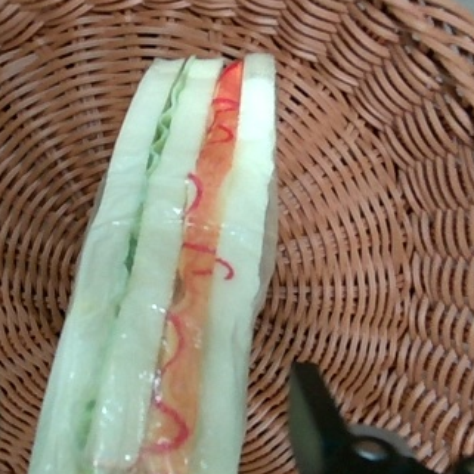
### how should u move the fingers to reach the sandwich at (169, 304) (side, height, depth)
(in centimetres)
Right: 0.7 centimetres, up: 2.7 centimetres and back: 1.3 centimetres.

